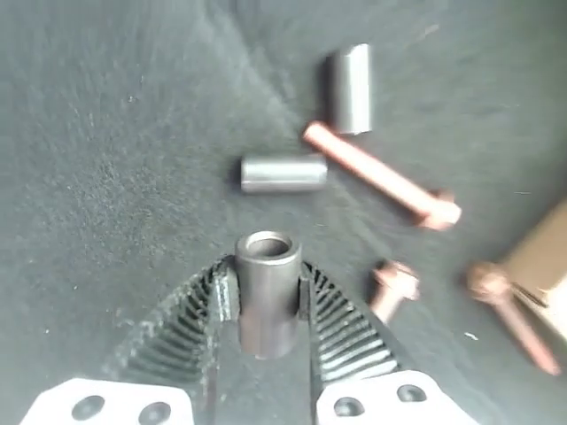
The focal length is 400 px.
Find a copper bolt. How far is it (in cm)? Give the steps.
Pixel: (436, 210)
Edges: (304, 137), (456, 222)
Span in pixels = sqrt((456 - 304)^2 + (222 - 137)^2) = 174 px
Physical span: about 8.7 cm
Depth = focal length * physical span / span in pixels = 400 * 8.7 / 174 = 20.0 cm
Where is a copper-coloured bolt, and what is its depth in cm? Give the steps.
Pixel: (399, 282)
Edges: (374, 270), (401, 301)
Span in pixels = sqrt((401 - 374)^2 + (301 - 270)^2) = 41 px
Physical span: about 2.2 cm
Depth = focal length * physical span / span in pixels = 400 * 2.2 / 41 = 21.5 cm
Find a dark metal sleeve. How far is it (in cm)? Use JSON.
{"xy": [272, 292], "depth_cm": 11.9}
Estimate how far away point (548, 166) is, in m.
0.200
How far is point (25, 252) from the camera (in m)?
0.196
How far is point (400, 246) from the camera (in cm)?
20.6
